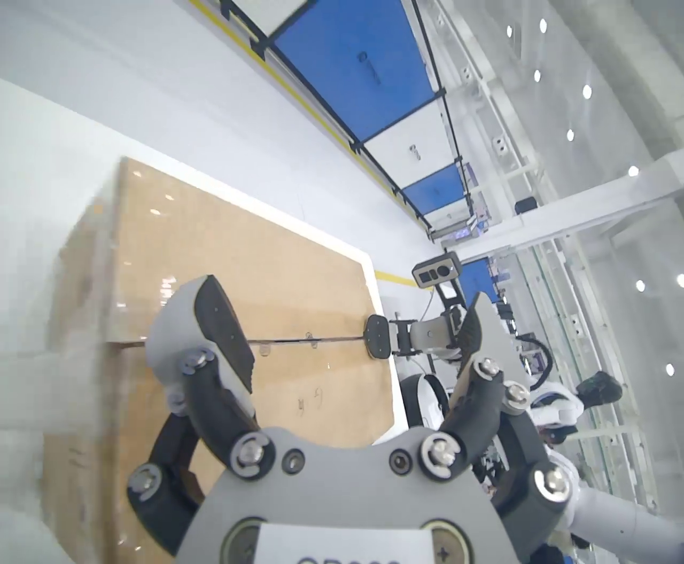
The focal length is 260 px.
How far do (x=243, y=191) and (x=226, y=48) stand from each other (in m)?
1.022

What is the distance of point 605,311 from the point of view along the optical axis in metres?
6.477

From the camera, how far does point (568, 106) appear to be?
20.728ft

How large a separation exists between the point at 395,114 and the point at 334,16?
114.2cm

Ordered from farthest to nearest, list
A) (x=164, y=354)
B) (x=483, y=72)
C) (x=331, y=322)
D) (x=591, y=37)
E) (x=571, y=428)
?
(x=483, y=72) > (x=591, y=37) > (x=571, y=428) > (x=331, y=322) > (x=164, y=354)

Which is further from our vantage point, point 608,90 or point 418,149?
point 608,90

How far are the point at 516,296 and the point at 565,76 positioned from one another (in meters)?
6.201

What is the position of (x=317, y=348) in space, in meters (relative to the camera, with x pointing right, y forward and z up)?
(-0.031, 0.252, -0.065)

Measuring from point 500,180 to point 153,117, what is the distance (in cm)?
799.5

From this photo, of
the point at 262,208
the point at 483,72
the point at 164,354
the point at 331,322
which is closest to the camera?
the point at 164,354

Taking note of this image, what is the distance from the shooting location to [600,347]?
6418 millimetres

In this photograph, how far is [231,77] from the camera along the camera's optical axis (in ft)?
4.816

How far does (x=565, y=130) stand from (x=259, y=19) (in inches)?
335.42

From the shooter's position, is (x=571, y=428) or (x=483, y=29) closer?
(x=571, y=428)

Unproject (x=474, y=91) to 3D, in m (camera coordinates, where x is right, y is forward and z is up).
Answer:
(3.440, 6.734, 5.269)

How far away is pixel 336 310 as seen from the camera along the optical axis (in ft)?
0.993

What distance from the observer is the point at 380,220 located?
3146mm

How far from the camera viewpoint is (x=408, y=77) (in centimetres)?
228.5

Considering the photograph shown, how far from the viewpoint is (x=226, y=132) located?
4.315 feet

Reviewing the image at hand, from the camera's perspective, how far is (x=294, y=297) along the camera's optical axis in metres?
0.247

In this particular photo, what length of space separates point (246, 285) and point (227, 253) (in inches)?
1.12

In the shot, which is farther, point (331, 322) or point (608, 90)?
point (608, 90)

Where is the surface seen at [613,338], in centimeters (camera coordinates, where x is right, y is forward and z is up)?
(700.0, 627.7, -150.6)
